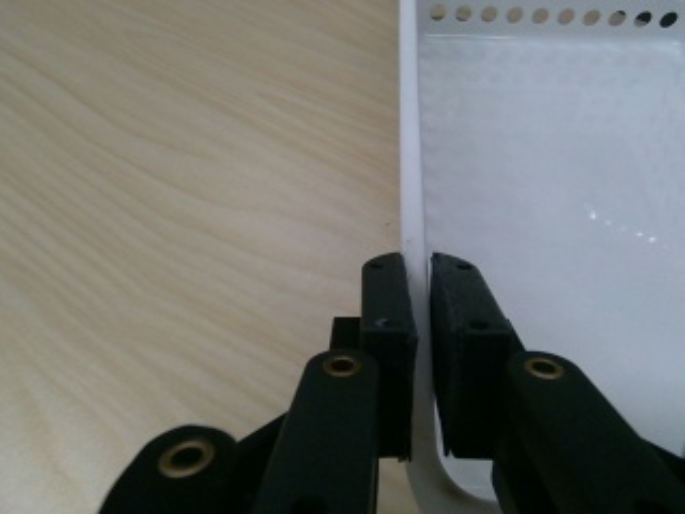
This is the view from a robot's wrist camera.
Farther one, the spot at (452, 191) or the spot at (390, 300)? the spot at (452, 191)
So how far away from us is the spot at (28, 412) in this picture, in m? about 0.166 m
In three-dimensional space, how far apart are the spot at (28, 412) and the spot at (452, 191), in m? about 0.189 m
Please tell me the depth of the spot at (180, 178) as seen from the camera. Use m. about 0.217 m
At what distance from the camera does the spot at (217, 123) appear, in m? about 0.236 m
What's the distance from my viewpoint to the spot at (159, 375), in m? about 0.171 m
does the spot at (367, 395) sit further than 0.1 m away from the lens nope
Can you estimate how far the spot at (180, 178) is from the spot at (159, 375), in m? about 0.092 m
